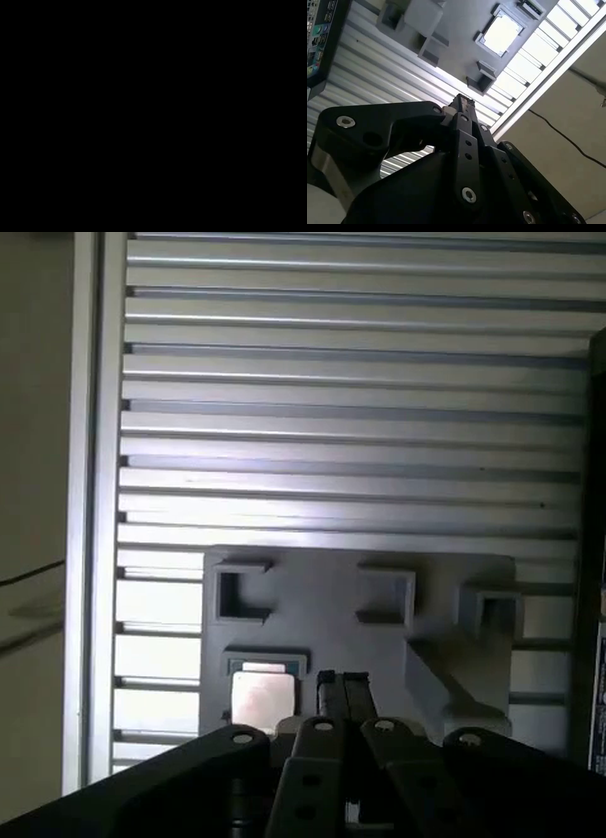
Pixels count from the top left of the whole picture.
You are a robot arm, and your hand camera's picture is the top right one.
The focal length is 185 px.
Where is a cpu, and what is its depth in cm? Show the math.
Location: (501, 33)
Opposite edges: (490, 25), (512, 42)
Apparent size = sqrt((512 - 490)^2 + (42 - 25)^2) = 28 px
Actual size: about 4.3 cm
Depth = focal length * actual size / apparent size = 185 * 4.3 / 28 = 28.4 cm
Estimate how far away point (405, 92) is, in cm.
35.9
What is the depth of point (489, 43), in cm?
29.3
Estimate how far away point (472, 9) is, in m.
0.280
